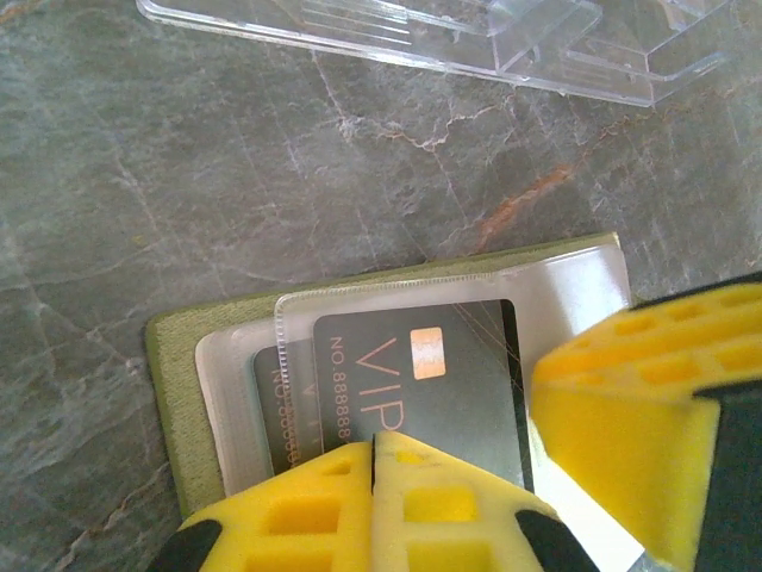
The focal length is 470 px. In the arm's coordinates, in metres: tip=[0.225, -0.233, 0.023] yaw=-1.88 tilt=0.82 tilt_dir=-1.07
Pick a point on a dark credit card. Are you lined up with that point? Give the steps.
Dark credit card: pixel (430, 372)
Spot straight below the gripper: (342, 447)
Error right in the image ≈ 0.018 m
Error up in the image ≈ 0.017 m
Image right, in the arm's axes = (cos(yaw), sin(yaw)) = (cos(-1.88), sin(-1.88)) = (-0.304, -0.953)
Image up, in the arm's axes = (-sin(yaw), cos(yaw)) = (0.953, -0.304)
Move = error right × image right + error up × image up = 0.018 × (-0.304, -0.953) + 0.017 × (0.953, -0.304) = (0.011, -0.022) m
Target = tip + move = (0.225, -0.233) + (0.011, -0.022) = (0.236, -0.255) m
Length of the move = √(0.011² + (-0.022)²) = 0.025 m
Lined up (within 0.02 m)? 0.025 ≥ 0.02, so no
